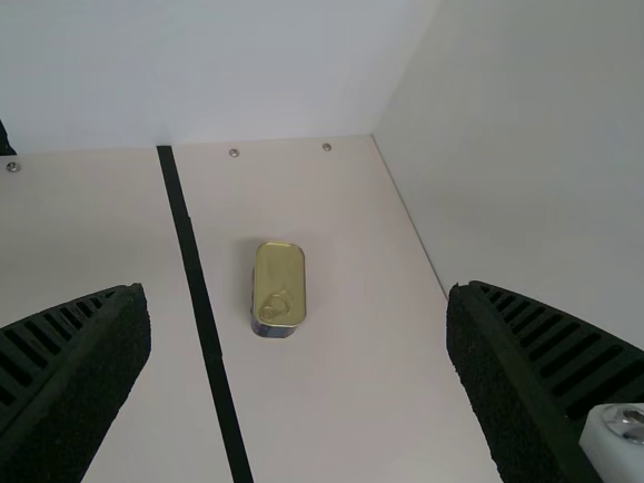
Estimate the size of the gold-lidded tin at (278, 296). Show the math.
True size ≈ 10.7 cm
Opposite edges: (278, 242), (278, 337)
Size in the image = 337 - 242 = 95 px
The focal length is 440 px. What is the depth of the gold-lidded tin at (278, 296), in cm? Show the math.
Depth = focal length * true size / size in the image = 440 * 10.7 / 95 = 49.6 cm
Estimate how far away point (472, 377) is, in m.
0.10
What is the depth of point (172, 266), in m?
0.50
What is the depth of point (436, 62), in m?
0.54
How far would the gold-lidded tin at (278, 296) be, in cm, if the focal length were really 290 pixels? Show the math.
Depth = focal length * true size / size in the image = 290 * 10.7 / 95 = 32.7 cm
